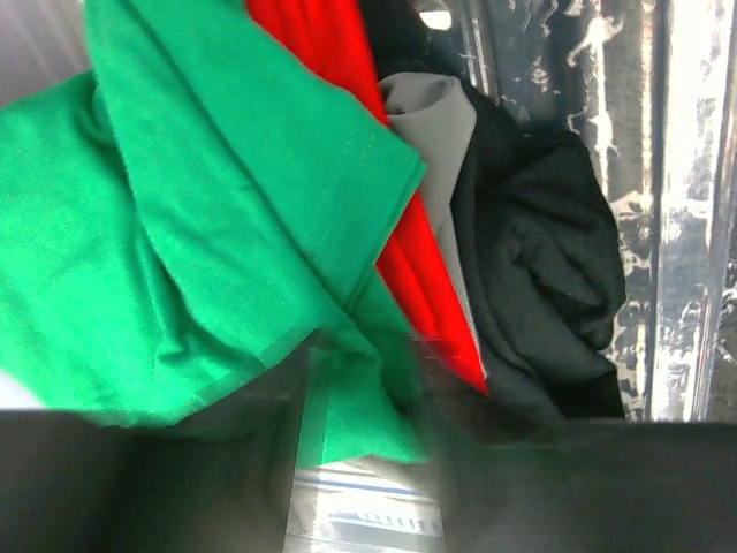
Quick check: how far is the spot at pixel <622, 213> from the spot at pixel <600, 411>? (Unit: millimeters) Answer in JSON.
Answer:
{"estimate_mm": 93}
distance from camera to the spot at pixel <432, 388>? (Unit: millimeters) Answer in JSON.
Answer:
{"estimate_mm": 93}
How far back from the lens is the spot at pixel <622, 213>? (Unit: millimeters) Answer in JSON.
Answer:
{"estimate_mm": 211}
